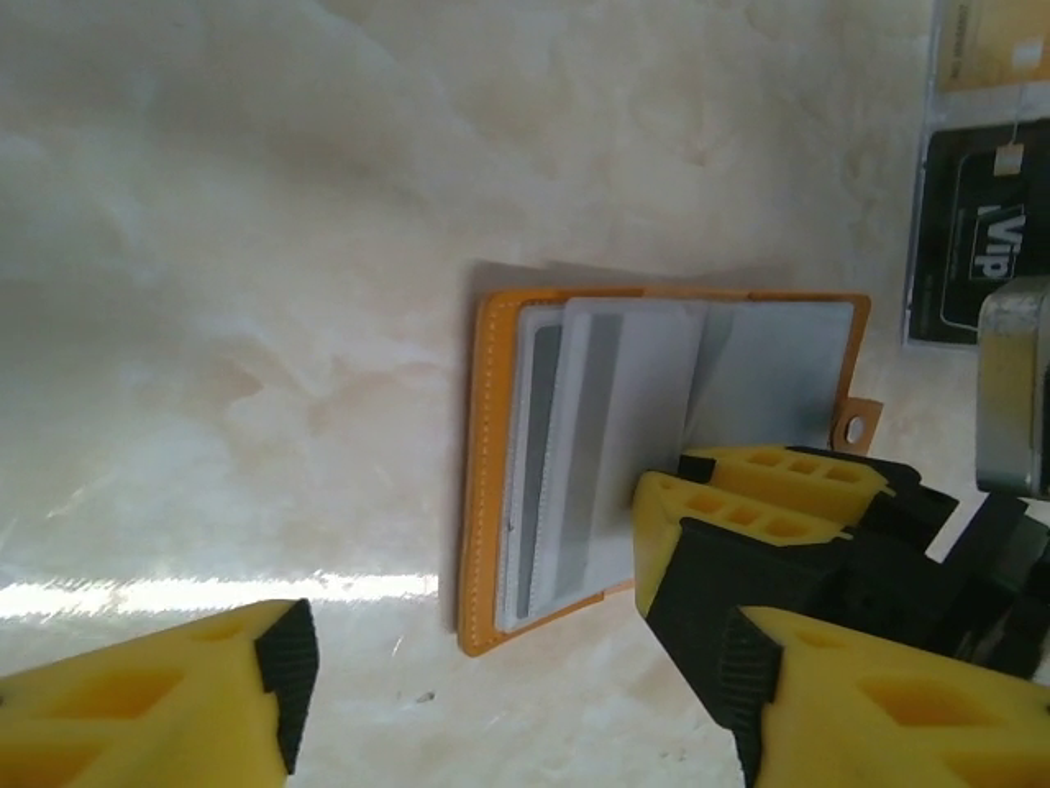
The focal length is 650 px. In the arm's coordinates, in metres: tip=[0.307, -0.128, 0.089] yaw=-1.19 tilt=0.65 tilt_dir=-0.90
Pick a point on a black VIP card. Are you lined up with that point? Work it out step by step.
Black VIP card: pixel (985, 230)
Spot straight below the gripper: (331, 472)
Offset right in the picture ≈ 0.266 m
Offset up in the picture ≈ 0.054 m
Picture right, in the arm's axes = (cos(yaw), sin(yaw)) = (cos(-1.19), sin(-1.19)) = (0.372, -0.928)
Picture up, in the arm's axes = (-sin(yaw), cos(yaw)) = (0.928, 0.372)
Move = offset right * picture right + offset up * picture up = 0.266 * (0.372, -0.928) + 0.054 * (0.928, 0.372) = (0.149, -0.227) m
New position = tip + move = (0.307, -0.128) + (0.149, -0.227) = (0.456, -0.355) m
Distance to move = sqrt(0.149^2 + (-0.227)^2) = 0.272 m
Lined up (within 0.02 m)? 0.272 >= 0.02, so no
